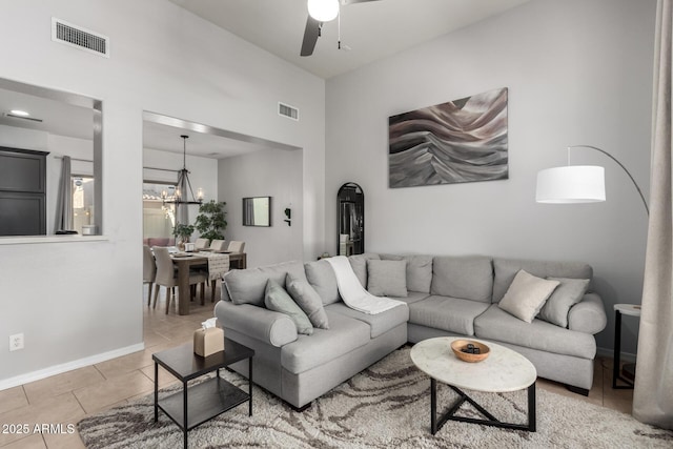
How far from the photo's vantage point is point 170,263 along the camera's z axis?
454cm

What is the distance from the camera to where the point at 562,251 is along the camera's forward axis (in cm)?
331

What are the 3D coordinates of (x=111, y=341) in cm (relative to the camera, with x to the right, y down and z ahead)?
(-208, 108, 313)

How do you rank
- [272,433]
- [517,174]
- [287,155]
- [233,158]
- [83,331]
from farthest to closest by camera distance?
[233,158], [287,155], [517,174], [83,331], [272,433]

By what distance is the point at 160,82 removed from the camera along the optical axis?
3404 millimetres

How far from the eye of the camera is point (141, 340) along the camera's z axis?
3.33 metres

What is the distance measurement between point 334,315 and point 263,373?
2.46 ft

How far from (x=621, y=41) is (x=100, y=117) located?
471 cm

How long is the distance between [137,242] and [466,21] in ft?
13.8

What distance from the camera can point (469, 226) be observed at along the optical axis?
12.8 feet

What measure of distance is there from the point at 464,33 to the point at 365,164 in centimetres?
195

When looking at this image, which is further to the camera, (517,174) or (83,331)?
(517,174)

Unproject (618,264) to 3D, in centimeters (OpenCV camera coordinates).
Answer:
(254, 36, 304)

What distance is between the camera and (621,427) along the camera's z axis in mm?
2045

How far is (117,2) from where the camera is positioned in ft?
10.1

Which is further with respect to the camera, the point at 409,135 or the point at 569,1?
the point at 409,135

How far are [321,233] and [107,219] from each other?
2946 mm

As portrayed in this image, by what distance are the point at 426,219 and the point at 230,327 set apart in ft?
8.75

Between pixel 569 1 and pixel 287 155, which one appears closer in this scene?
pixel 569 1

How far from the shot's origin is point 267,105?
4.51 m

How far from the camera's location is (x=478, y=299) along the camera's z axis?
341 centimetres

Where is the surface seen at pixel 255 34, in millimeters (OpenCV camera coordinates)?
(-977, -2281, 4051)

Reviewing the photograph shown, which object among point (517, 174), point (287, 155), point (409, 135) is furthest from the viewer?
point (287, 155)
